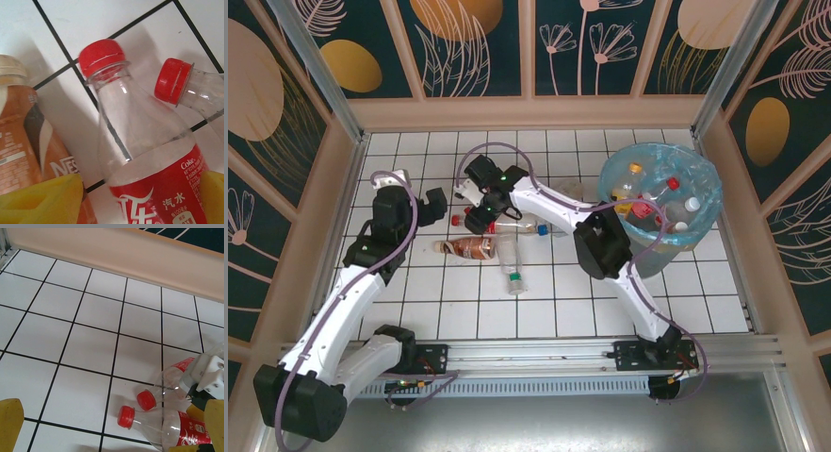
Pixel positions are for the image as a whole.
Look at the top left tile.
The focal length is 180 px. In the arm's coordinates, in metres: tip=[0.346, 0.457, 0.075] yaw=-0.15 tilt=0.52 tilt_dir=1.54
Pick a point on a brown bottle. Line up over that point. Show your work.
Brown bottle: pixel (14, 140)
Going straight down, the gripper lands at: (140, 181)
Gap right in the picture ≈ -0.079 m
Gap up in the picture ≈ 0.020 m
Picture right, in the arm's axes = (cos(yaw), sin(yaw)) = (cos(-0.15), sin(-0.15)) = (0.989, -0.149)
Picture up, in the arm's axes = (-sin(yaw), cos(yaw)) = (0.149, 0.989)
Move = gap right × picture right + gap up × picture up = -0.079 × (0.989, -0.149) + 0.020 × (0.149, 0.989) = (-0.075, 0.032) m
Target = tip + move = (0.346, 0.457) + (-0.075, 0.032) = (0.271, 0.489) m
Distance to move = √((-0.075)² + 0.032²) = 0.082 m
Lined up before the move (within 0.02 m)? 0.082 ≥ 0.02, so no
